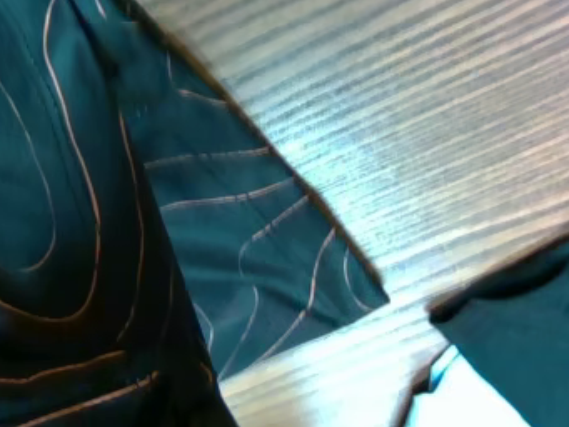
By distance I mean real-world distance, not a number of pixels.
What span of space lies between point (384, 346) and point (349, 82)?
0.412 feet

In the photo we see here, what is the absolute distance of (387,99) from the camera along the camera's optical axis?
0.182 m

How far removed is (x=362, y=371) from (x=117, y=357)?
11.1cm

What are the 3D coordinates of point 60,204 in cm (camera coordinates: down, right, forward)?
(-0.3, -7.8, 18.0)

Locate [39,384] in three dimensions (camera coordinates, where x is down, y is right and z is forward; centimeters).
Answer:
(7.6, -10.9, 22.5)

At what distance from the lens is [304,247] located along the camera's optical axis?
8.03 inches

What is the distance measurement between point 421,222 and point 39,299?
15.0cm

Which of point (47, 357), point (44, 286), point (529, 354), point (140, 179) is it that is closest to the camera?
point (140, 179)

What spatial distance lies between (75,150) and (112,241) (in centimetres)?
3.9

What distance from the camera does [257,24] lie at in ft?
0.525

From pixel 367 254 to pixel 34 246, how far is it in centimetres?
12.7

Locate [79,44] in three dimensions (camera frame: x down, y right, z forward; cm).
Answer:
(-5.0, -6.0, 15.0)

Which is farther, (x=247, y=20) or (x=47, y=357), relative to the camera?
(x=47, y=357)

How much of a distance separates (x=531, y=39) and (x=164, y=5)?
11.1 cm

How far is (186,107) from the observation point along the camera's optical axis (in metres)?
0.168

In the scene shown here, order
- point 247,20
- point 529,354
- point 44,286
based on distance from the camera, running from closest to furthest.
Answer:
1. point 247,20
2. point 44,286
3. point 529,354

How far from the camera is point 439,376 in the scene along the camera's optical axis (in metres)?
0.260

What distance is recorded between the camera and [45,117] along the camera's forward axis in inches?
6.32

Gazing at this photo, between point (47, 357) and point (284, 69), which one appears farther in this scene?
point (47, 357)

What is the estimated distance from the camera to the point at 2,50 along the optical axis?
148mm

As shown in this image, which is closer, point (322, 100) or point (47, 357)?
point (322, 100)

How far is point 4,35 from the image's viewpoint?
146 mm

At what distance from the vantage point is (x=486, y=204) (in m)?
0.213
